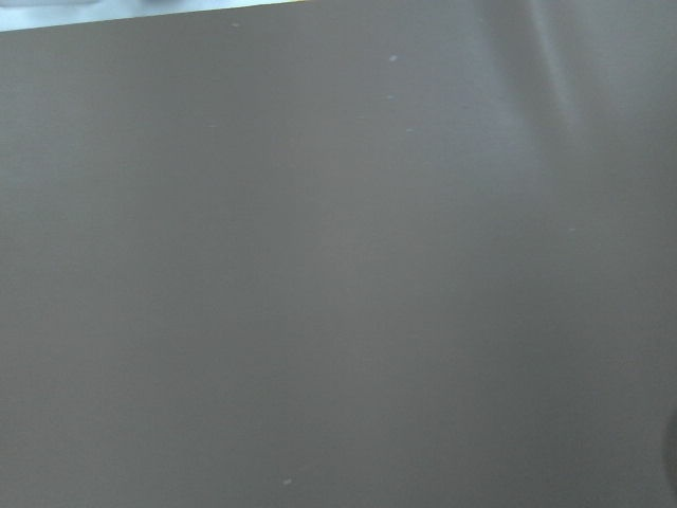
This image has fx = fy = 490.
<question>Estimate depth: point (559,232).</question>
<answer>18.1 in.</answer>
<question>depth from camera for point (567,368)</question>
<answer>17.0 in.</answer>
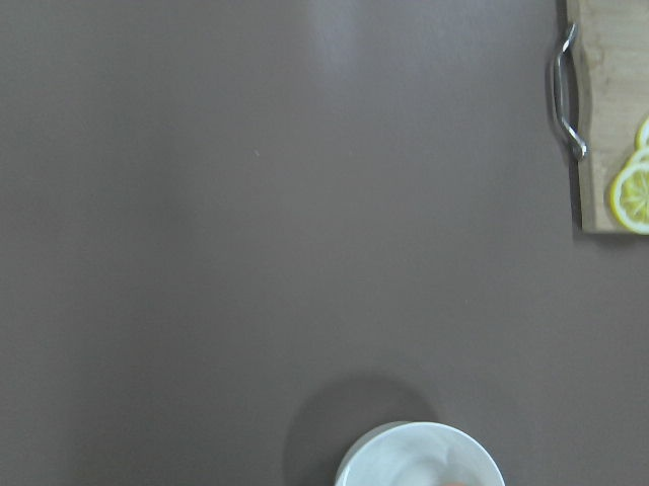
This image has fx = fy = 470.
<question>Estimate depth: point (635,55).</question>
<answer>15.3 in.</answer>
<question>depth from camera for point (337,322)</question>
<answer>13.6 in.</answer>
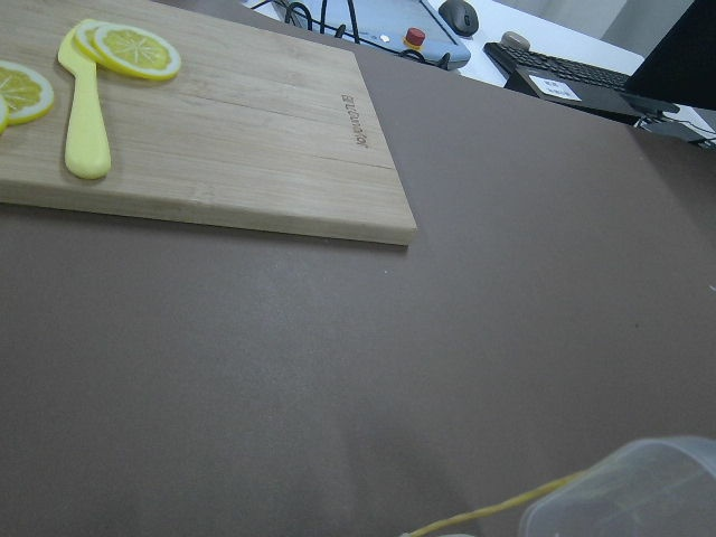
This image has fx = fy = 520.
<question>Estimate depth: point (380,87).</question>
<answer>20.1 in.</answer>
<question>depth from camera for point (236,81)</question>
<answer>15.6 in.</answer>
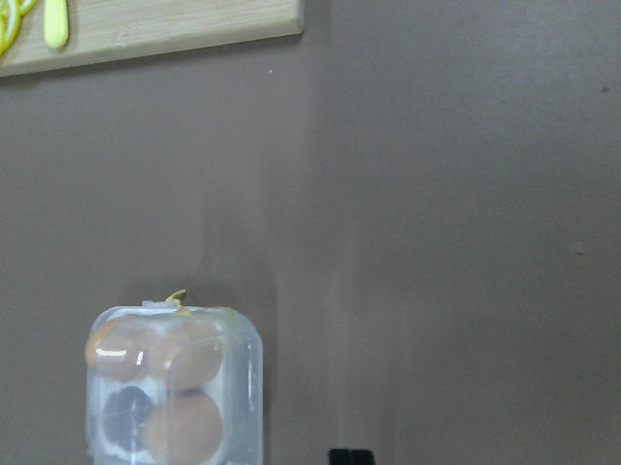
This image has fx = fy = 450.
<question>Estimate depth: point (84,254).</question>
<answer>14.2 in.</answer>
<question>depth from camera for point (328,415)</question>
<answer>11.4 in.</answer>
